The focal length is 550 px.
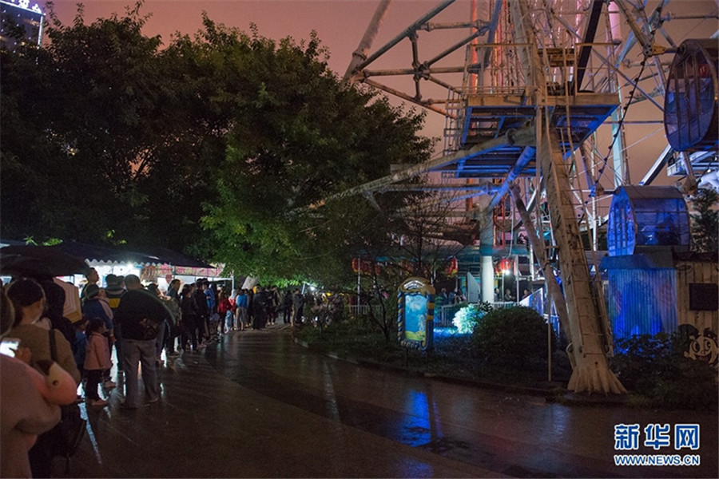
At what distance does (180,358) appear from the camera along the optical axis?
14227 mm

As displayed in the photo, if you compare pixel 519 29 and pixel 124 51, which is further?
pixel 124 51

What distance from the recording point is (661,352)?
9.73 metres

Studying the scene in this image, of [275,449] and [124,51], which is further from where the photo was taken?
[124,51]

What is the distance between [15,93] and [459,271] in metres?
23.5

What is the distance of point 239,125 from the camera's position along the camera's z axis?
22.4m

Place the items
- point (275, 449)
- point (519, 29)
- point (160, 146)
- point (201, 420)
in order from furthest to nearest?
point (160, 146) → point (519, 29) → point (201, 420) → point (275, 449)

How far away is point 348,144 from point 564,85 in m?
11.9

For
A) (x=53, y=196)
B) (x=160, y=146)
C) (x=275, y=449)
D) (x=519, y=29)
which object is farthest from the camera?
(x=160, y=146)

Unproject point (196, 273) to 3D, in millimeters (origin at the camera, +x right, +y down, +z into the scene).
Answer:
(-6303, 1316, 21484)

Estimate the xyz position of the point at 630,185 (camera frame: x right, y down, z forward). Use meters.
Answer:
(7.68, -1.53, 15.69)

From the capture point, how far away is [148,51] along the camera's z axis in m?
19.9

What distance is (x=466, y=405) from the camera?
8844 millimetres

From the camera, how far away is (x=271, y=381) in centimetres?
1077

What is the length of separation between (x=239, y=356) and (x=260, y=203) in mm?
9425

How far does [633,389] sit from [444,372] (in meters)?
3.54

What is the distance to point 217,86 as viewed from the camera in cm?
2312

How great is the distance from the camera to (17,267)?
8.07 metres

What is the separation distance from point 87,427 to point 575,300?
27.2 ft

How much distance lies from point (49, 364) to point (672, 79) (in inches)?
660

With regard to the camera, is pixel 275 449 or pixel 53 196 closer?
pixel 275 449

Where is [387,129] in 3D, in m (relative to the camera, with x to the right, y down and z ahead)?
(1.31, -5.23, 26.38)

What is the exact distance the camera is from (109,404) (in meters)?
8.52
